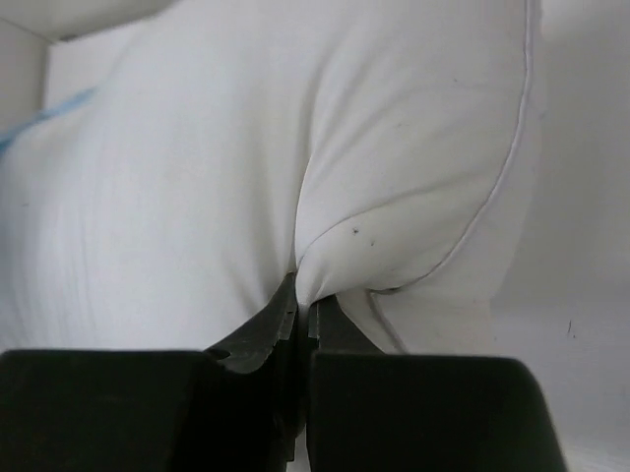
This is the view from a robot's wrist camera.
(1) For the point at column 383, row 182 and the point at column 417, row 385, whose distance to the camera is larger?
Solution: The point at column 383, row 182
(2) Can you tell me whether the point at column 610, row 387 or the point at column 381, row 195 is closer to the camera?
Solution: The point at column 381, row 195
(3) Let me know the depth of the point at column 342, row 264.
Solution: Roughly 4.7 inches
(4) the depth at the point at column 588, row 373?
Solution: Roughly 11.4 inches
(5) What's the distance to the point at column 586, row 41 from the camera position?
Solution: Roughly 11.6 inches
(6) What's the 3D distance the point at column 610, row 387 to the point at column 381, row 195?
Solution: Roughly 11.0 inches
